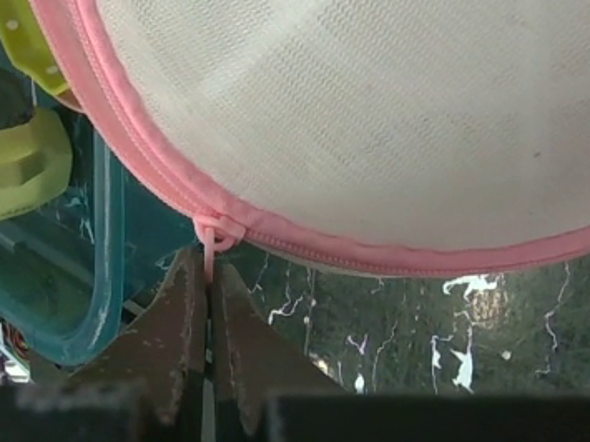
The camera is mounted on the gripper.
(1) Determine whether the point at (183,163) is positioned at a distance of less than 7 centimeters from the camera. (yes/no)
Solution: no
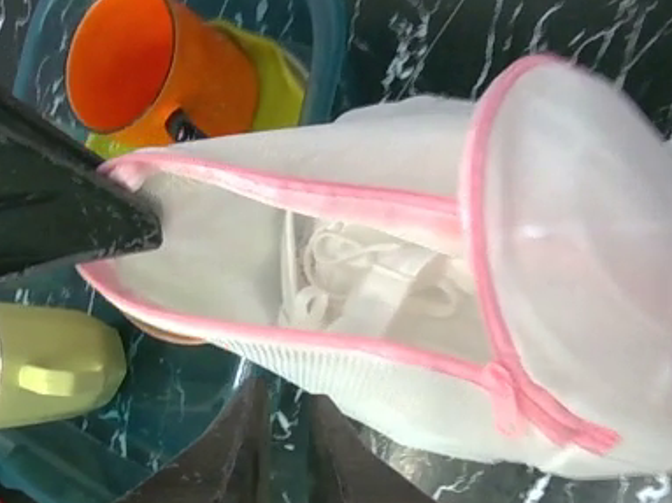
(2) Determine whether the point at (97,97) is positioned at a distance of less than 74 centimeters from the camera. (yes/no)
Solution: yes
